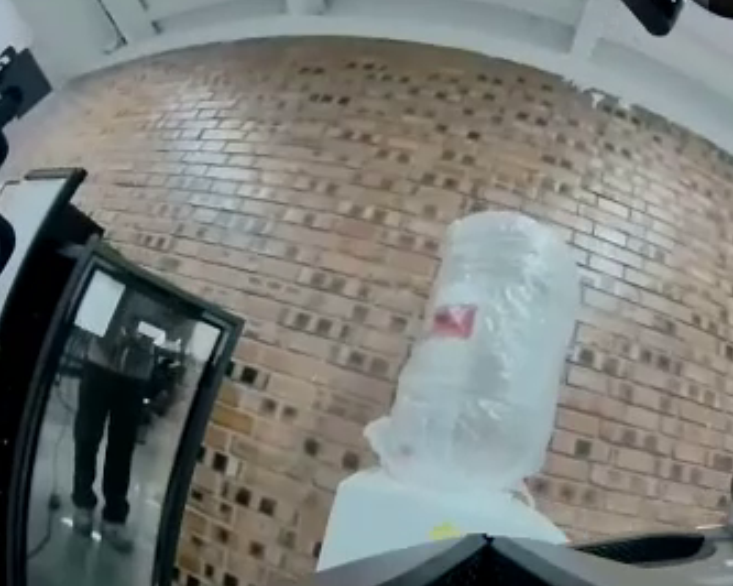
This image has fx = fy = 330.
| the point at column 230, row 146 depth from viewpoint (centimeters) | 127.0 |
| the point at column 223, row 483 depth from viewpoint (centimeters) | 77.5 |
| the point at column 329, row 540 depth from viewpoint (centimeters) | 32.2 |
| the point at column 551, row 168 depth from viewpoint (centimeters) | 97.4 |
| the point at column 641, row 505 depth from viewpoint (centimeters) | 50.5 |
